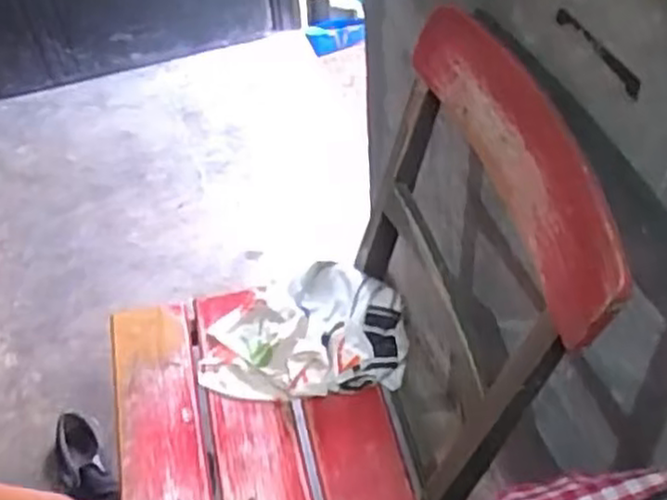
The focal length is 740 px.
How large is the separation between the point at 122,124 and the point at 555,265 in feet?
4.940

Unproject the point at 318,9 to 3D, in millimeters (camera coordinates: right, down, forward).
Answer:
(-49, -753, 2259)

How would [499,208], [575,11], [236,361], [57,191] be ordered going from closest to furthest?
[575,11] → [499,208] → [236,361] → [57,191]

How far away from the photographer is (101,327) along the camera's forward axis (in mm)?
1583

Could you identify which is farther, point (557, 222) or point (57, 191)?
point (57, 191)

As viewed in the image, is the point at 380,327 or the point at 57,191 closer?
the point at 380,327

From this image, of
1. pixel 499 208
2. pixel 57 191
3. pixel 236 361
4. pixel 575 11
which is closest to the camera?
pixel 575 11

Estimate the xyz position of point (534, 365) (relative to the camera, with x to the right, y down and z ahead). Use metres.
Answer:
(0.190, 0.108, 0.718)

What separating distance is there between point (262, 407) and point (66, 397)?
65.2 cm

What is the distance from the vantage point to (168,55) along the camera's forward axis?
200.2 centimetres

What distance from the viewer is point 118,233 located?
1730 mm

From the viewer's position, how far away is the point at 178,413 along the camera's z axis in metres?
1.030

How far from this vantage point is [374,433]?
98.8 centimetres

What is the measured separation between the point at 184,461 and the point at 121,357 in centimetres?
18.3

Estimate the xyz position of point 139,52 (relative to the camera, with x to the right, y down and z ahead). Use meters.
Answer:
(-0.541, -0.550, 2.002)

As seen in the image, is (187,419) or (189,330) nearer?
(187,419)

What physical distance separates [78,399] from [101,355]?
101 mm

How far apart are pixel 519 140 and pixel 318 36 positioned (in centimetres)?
164.1

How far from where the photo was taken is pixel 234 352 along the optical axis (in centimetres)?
106.6

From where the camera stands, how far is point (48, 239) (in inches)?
69.60

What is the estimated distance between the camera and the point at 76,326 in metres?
1.593

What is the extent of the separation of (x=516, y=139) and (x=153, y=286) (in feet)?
3.899

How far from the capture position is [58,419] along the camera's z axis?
4.730 feet
